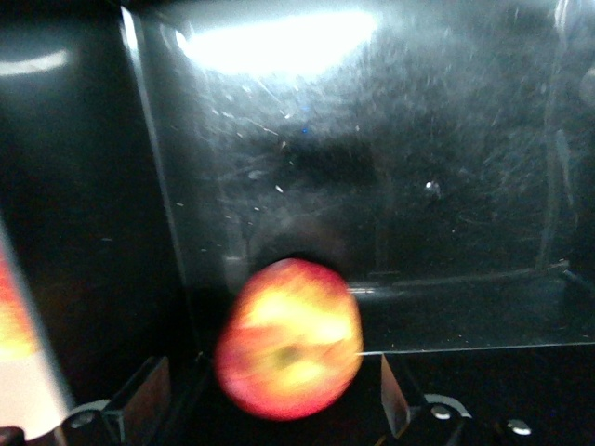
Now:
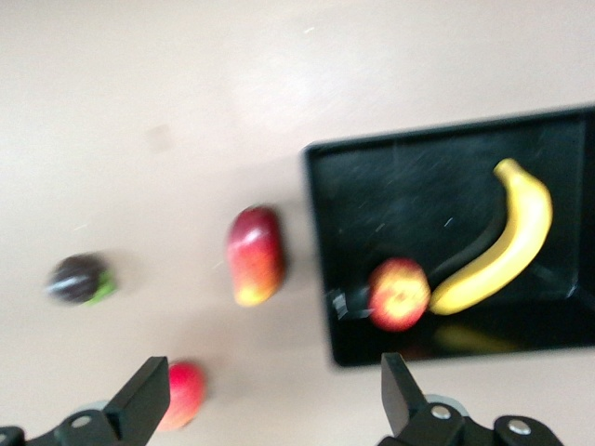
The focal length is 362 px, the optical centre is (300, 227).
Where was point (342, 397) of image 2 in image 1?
out of view
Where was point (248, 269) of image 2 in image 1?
out of view
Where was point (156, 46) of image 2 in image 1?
out of view
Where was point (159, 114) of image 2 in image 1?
out of view
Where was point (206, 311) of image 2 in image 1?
out of view
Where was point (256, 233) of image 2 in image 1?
out of view
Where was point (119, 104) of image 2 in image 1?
out of view
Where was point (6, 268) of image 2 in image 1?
out of view
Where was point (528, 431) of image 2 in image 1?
on the gripper
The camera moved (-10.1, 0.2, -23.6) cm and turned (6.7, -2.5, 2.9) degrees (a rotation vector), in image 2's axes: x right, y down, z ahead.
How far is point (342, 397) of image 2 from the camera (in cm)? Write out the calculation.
In image 1: out of view, so can't triangulate
Depth by eye ≈ 50.8 cm
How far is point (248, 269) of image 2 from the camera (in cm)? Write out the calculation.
In image 1: out of view, so can't triangulate
Depth by eye ≈ 41.1 cm
